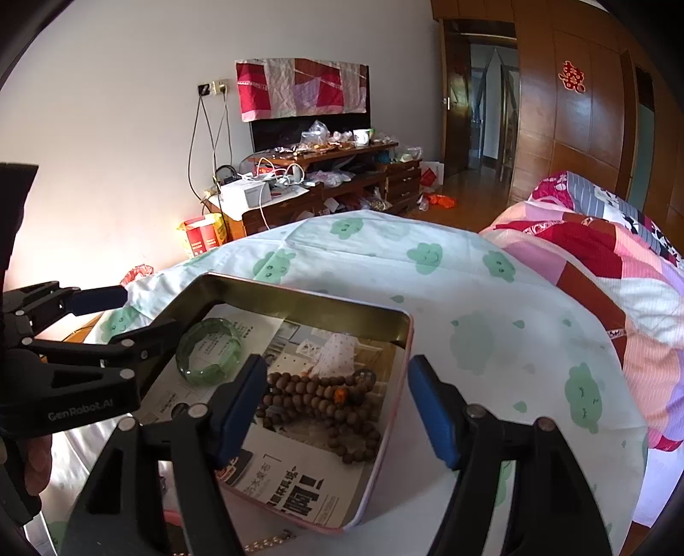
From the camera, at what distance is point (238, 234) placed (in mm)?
1137

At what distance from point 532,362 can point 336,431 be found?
0.17m

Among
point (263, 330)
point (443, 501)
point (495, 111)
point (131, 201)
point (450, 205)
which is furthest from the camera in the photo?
point (495, 111)

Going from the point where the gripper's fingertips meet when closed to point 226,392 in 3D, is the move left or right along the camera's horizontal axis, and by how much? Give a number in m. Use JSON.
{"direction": "left", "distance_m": 0.038}

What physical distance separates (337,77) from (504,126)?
3.68 meters

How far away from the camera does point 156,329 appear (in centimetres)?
12.6

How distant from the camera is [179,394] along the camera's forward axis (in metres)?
0.18

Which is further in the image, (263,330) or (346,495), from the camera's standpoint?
(263,330)

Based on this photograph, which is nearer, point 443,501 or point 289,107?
point 443,501

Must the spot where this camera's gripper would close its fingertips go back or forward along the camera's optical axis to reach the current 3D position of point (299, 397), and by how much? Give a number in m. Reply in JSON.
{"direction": "forward", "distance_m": 0.026}

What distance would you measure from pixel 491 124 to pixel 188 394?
5260 millimetres

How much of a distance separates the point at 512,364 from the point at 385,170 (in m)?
1.56

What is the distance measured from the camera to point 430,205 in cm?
199.8

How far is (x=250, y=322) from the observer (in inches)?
9.40

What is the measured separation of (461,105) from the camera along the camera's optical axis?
236.7 centimetres

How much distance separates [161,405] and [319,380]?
13.7cm

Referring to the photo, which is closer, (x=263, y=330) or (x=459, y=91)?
(x=263, y=330)

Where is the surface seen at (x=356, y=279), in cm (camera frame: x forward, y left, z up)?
(27.9, -2.4, 1.2)

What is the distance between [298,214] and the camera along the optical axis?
1.22 meters

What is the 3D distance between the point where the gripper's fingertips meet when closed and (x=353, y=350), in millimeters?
80

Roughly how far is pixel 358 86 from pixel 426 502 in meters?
1.92

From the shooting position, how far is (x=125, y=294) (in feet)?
0.53

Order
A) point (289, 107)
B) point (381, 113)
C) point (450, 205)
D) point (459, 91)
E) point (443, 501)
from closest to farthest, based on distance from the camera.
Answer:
point (443, 501)
point (289, 107)
point (381, 113)
point (450, 205)
point (459, 91)

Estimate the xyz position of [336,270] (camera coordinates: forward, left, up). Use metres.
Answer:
(0.292, -0.003, 0.023)

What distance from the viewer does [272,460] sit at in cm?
13.9

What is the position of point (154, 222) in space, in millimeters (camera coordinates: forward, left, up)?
(1115, 947, 363)

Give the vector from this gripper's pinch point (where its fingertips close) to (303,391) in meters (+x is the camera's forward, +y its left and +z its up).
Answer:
(0.027, 0.020, -0.027)
